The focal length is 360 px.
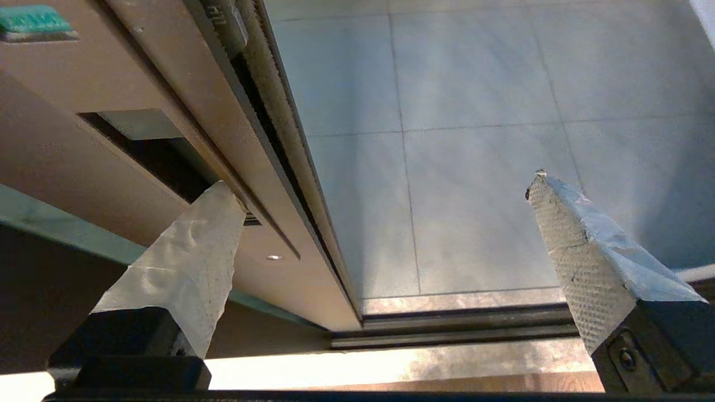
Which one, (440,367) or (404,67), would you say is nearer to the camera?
(440,367)

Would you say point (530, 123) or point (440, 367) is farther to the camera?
point (530, 123)

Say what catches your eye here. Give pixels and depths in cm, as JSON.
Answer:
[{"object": "dark floor track", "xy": [458, 327], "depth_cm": 106.5}]

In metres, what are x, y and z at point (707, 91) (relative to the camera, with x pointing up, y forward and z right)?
(0.405, 1.311, 1.301)

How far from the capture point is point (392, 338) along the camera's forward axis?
1.056m

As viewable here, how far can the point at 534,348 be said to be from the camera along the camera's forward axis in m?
1.015

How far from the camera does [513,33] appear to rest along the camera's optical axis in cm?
145.9

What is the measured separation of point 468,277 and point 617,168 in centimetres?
66.4

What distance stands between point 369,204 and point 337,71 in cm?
57.4

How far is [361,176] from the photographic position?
1.276 meters

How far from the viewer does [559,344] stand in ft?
3.326

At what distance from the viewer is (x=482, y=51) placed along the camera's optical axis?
1436mm

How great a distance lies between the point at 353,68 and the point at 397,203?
1.937ft

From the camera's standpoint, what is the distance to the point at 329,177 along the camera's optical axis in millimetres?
1279

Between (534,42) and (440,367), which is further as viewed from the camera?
(534,42)

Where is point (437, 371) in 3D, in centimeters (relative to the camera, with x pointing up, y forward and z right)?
(-48.3, 101.5, 23.1)

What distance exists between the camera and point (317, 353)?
1051 millimetres

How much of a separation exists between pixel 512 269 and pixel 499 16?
105.9 cm
